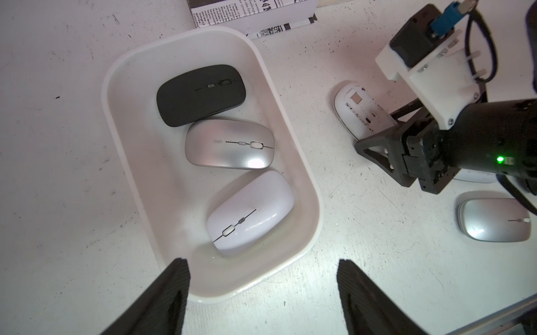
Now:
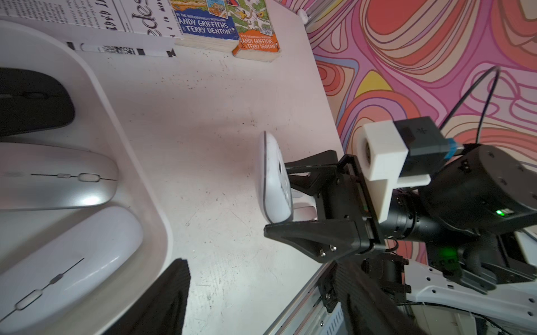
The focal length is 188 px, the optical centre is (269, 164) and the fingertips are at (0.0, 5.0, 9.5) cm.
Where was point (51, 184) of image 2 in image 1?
[235, 149]
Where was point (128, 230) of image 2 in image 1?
[283, 192]
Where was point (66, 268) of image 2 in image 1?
[246, 214]
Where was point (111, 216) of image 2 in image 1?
[270, 179]
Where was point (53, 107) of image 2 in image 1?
[234, 89]
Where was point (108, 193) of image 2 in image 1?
[268, 158]
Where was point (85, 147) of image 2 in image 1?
[253, 121]
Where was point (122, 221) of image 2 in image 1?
[278, 184]
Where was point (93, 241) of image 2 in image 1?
[260, 197]
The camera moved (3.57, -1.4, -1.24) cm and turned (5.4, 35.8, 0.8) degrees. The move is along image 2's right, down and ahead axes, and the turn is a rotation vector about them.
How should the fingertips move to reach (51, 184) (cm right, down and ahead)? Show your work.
Same point in image 1: (235, 149)
Lens distortion: small, but non-square pixels can throw off triangulation
Depth by eye ≈ 17.2 cm
Right of the camera = (x − centre x) × depth / focal length = (51 − 269) × 17.2 / 188 = -19.9 cm
Down from the camera = (y − centre y) × depth / focal length = (184 − 164) × 17.2 / 188 = 1.8 cm
Offset = (right, down, depth) − fingertips = (-19.9, 1.8, 17.2) − (0.0, 5.0, 9.5) = (-19.9, -3.2, 7.7) cm
If I closed now, would that point be between the fingertips? no
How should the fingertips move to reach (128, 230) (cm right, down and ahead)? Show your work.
Same point in image 1: (283, 192)
Lens distortion: small
Corrected for the turn = (283, 192) rotated by (-5.4, -35.8, -0.8) degrees = (153, 218)
Shift in x = 153 − 128 = 25 px
Pixels from centre = 153 − 269 = -116 px
Depth = (focal length × move right − pixels from centre × move ahead) / shift = (188 × 3.57 − (-116) × (-1.24)) / 25 = (671.16 − 143.84) / 25 = 527.32 / 25 = 21.1 cm
Right of the camera ≈ -15.8 cm
Down from the camera ≈ 7.0 cm
Offset = (right, down, depth) − fingertips = (-15.8, 7.0, 21.1) − (0.0, 5.0, 9.5) = (-15.8, 2.0, 11.6) cm
If I closed now, would that point be between the fingertips? no
